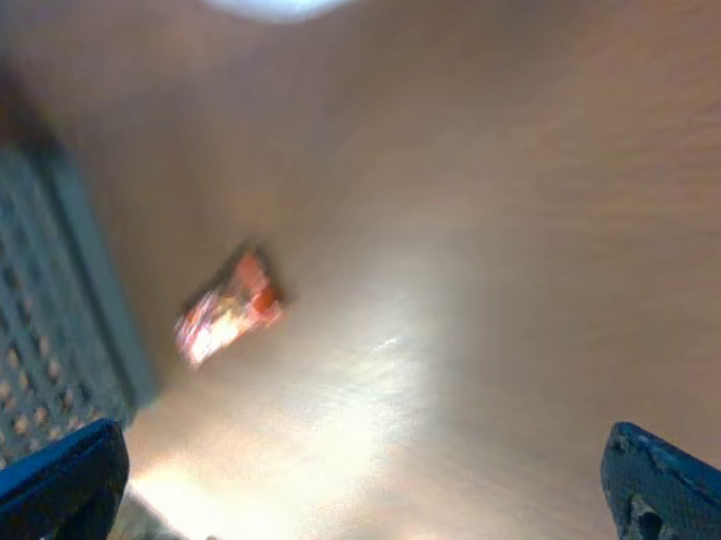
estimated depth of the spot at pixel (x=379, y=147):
25.0 centimetres
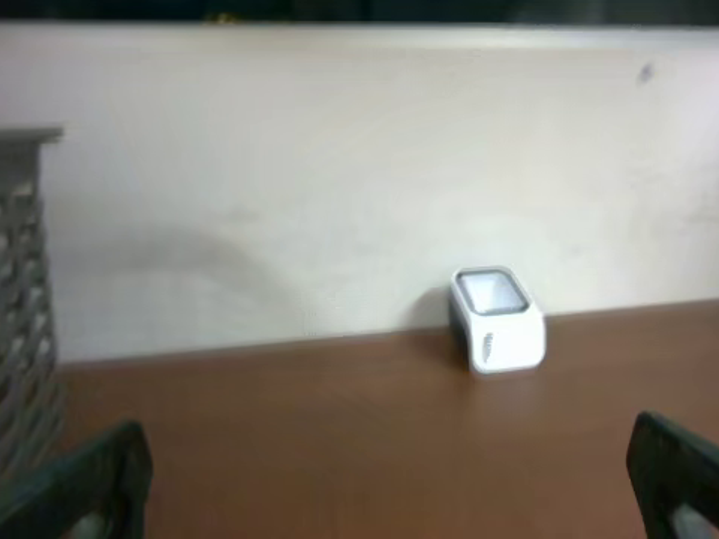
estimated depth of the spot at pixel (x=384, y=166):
61.1 centimetres
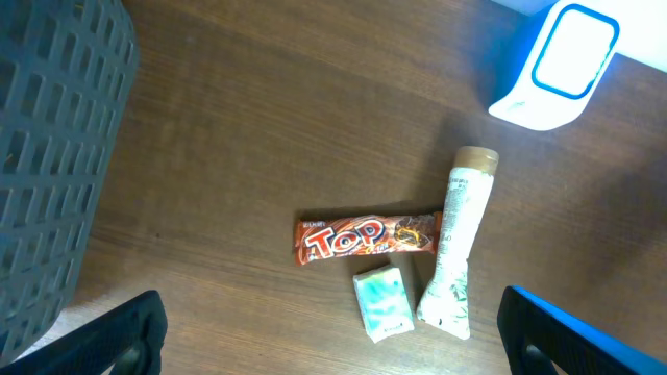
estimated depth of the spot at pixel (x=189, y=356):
37.7 centimetres
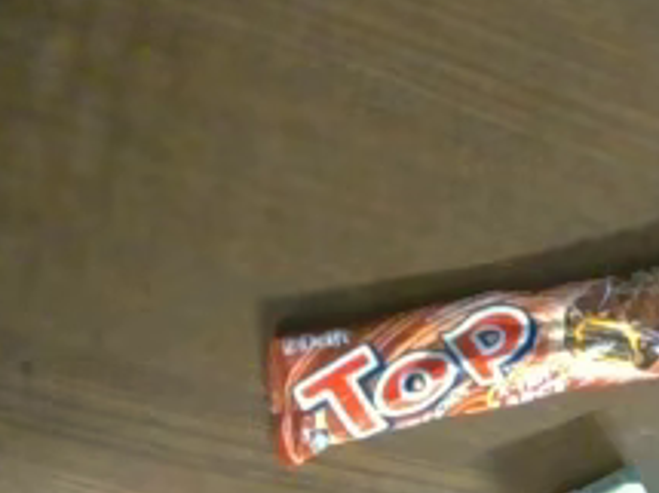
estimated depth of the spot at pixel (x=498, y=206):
39.5 centimetres
